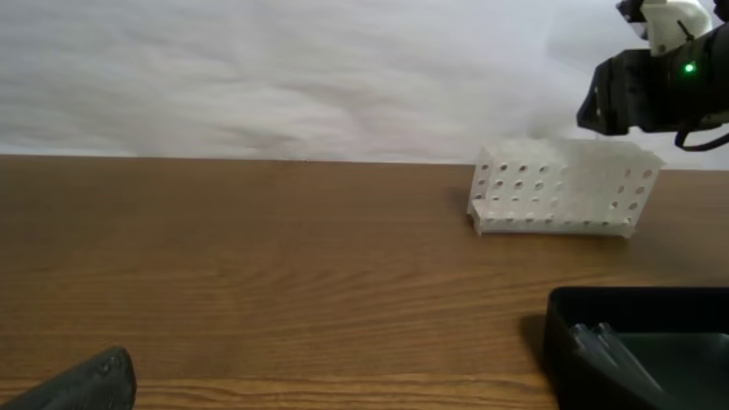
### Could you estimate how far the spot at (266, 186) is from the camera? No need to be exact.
56 centimetres

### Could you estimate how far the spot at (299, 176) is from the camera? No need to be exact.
59 centimetres

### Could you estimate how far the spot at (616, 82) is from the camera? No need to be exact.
39 centimetres

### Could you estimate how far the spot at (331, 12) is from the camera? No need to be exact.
54 centimetres

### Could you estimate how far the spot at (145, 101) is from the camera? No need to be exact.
58 centimetres

